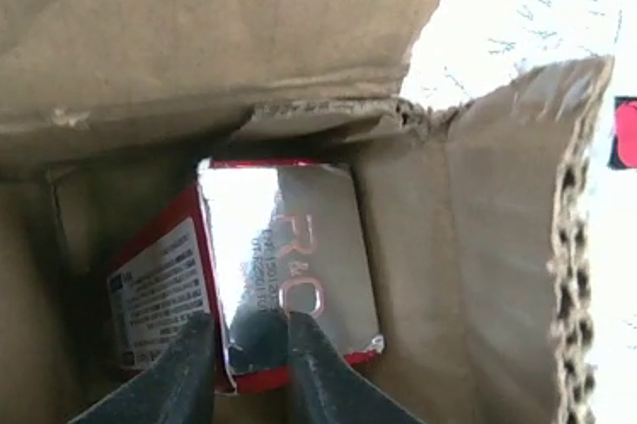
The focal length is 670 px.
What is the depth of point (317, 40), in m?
0.108
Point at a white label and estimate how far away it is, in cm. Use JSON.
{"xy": [157, 290], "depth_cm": 18.6}
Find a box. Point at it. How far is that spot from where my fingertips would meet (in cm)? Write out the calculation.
Where the fingertips would meet: at (251, 328), depth ≈ 14.9 cm
Box: at (259, 242), depth ≈ 14.5 cm
Forward = object depth - fingertip depth = 14.5 - 14.9 = -0.4 cm
Right of the fingertips ≈ 0.2 cm
Down from the fingertips ≈ -1.9 cm
Distance = √(forward² + right² + down²) = √((-0.4)² + 0.2² + (-1.9)²) = 2.0 cm
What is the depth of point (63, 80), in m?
0.104
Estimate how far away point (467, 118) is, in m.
0.115
